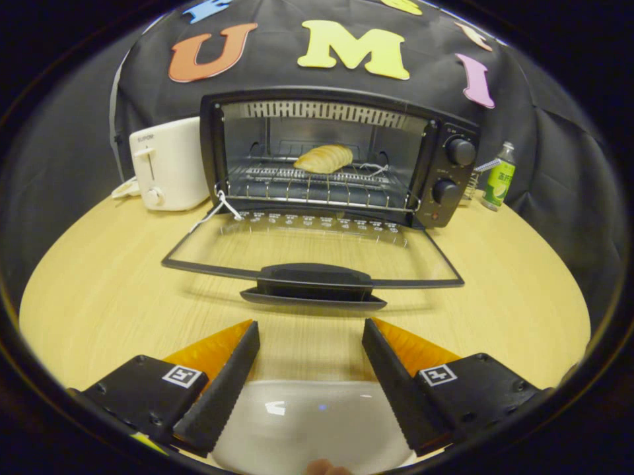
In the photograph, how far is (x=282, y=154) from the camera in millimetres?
402

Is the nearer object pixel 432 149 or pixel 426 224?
pixel 432 149

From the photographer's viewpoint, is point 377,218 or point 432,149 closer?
point 432,149

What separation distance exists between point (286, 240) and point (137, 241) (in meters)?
0.219

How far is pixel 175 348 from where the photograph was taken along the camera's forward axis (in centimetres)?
11.7

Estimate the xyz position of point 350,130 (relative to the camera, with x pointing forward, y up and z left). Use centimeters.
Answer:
(38.1, 24.7, -6.7)

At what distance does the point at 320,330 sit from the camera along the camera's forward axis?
0.152m

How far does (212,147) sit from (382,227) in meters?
0.244

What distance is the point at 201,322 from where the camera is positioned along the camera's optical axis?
0.476ft

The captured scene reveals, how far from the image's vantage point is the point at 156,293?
0.161 metres

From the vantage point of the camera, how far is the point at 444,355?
0.082m

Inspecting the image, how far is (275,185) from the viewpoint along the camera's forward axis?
288 mm

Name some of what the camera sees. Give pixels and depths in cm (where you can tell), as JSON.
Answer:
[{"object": "round wooden table", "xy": [102, 297]}, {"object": "golden bread roll", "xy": [323, 159], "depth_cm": 30.8}, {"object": "white toaster", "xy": [168, 164], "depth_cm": 22.5}, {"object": "white plate", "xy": [307, 422]}, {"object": "black toaster oven", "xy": [446, 164], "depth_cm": 20.7}, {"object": "green bottle", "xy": [498, 179]}]

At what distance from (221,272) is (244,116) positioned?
0.241 m

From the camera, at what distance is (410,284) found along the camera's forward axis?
0.462 ft

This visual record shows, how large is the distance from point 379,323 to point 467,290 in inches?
5.54

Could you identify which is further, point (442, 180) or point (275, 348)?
point (442, 180)

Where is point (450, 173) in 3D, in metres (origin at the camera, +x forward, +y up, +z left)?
(0.213, 0.090, -0.160)
